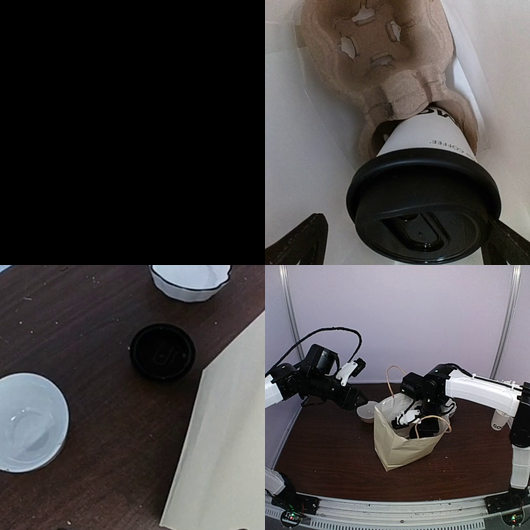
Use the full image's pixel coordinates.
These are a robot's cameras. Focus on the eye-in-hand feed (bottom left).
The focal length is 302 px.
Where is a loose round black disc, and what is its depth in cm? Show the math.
Location: (162, 351)
Edges: (131, 345), (193, 361)
Span in the image = √((193 − 131)² + (361 − 345)²) = 64 px
Physical span ≈ 8.8 cm
Depth = focal length × physical span / span in the image = 302 × 8.8 / 64 = 41.5 cm
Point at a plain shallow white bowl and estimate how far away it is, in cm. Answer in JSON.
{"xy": [21, 421], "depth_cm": 35.4}
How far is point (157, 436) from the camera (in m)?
0.38
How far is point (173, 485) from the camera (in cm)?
35.0
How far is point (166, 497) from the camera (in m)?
0.35
